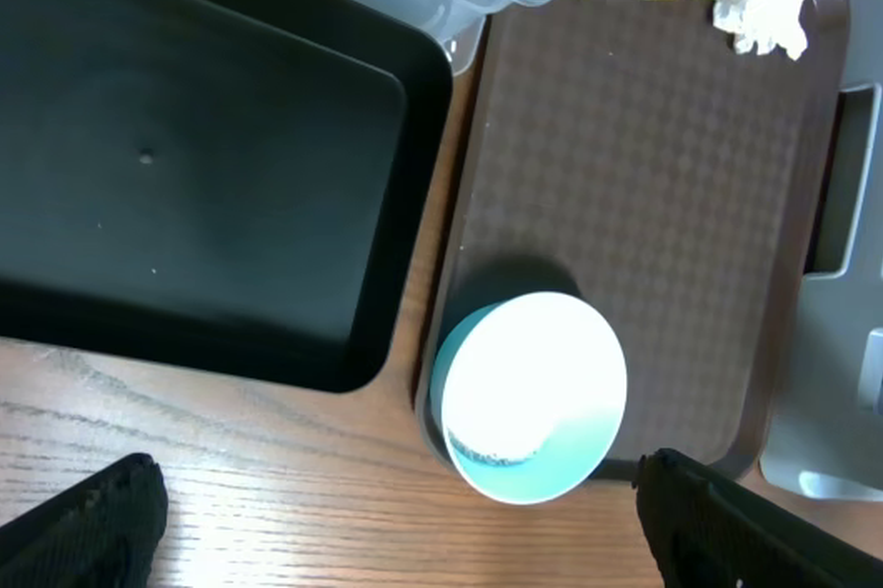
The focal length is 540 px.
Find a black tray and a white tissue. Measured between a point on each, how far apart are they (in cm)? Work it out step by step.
Black tray: at (150, 149), depth ≈ 26.5 cm
White tissue: at (757, 12), depth ≈ 35.6 cm
Offset across the image ≈ 37.9 cm
Depth offset = 35.6 − 26.5 = 9.1 cm
Total distance = √(offset across the image² + depth offset²) = √(37.9² + 9.1²) = 39.0 cm
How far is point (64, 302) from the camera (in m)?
0.257
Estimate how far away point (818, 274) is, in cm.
41.4
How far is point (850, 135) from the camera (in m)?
0.412
